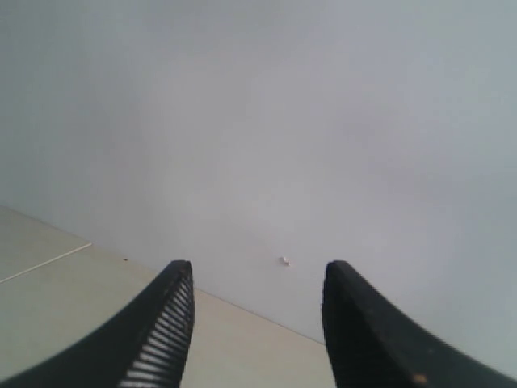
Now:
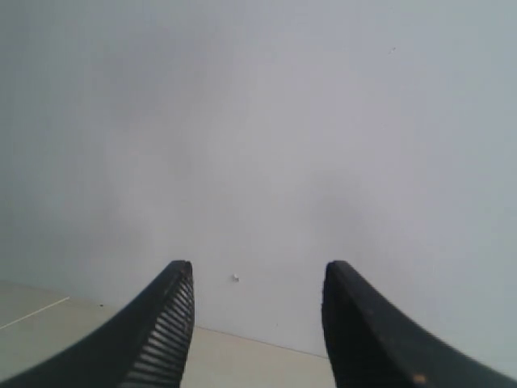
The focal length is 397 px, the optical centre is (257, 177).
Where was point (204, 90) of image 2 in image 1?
[269, 26]
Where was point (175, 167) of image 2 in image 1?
[220, 125]
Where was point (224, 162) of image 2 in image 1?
[285, 126]
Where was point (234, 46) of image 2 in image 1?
out of view
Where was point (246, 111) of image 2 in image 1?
[326, 60]
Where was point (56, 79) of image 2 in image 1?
out of view
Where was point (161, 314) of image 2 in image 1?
on the gripper
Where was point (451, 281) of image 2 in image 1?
out of view
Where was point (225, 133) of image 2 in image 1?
[292, 89]
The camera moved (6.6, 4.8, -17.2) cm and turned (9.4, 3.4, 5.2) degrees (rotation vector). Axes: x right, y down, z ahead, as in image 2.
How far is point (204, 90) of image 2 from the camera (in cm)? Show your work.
Match in image 1: (269, 26)
Lens distortion: small
Without the rotation = (269, 26) rotated by (-9.4, -3.4, -5.2) degrees = (235, 97)
Parallax in x = 235 - 204 = 31 px
Pixels from centre = 235 - 257 = -22 px
Depth = (focal length * move right - pixels from centre * move ahead) / parallax = (397 * 6.6 - (-22) * (-17.2)) / 31 = (2620.2 - 378.4) / 31 = 2241.8 / 31 = 72.3 cm
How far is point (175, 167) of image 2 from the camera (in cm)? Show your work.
Match in image 1: (220, 125)
Lens distortion: small
Without the rotation = (220, 125) rotated by (-9.4, -3.4, -5.2) degrees = (195, 195)
Parallax in y = 195 - 167 = 28 px
Pixels from centre = 195 - 177 = 18 px
Depth = (focal length * move down - pixels from centre * move ahead) / parallax = (397 * 4.8 - 18 * (-17.2)) / 28 = (1905.6 - (-309.6)) / 28 = 2215.2 / 28 = 79.1 cm
